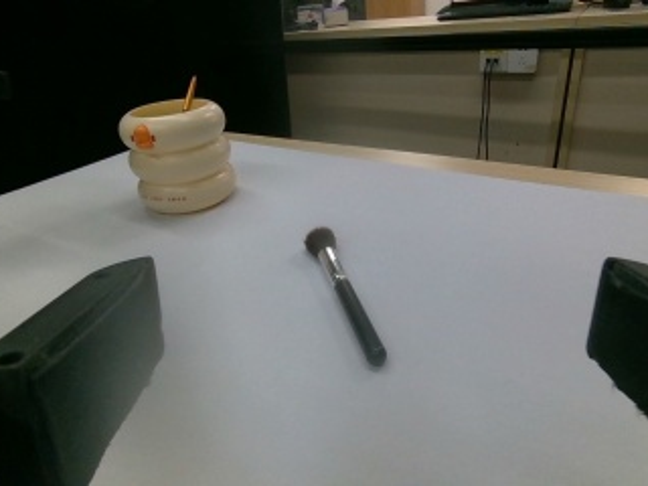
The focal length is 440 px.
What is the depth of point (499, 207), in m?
0.399
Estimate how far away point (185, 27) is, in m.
1.158
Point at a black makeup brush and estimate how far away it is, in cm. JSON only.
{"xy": [343, 294], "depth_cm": 28.9}
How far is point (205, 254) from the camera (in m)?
0.374
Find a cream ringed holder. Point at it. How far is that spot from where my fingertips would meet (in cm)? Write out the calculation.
Where the fingertips would meet: at (368, 268), depth ≈ 11.2 cm
Cream ringed holder: at (177, 154), depth ≈ 41.6 cm
Ahead = object depth - fingertip depth = 41.6 - 11.2 = 30.4 cm
Right of the fingertips ≈ -15.7 cm
Down from the fingertips ≈ -8.9 cm
Total distance = √(ahead² + right² + down²) = √(30.4² + (-15.7)² + (-8.9)²) = 35.4 cm
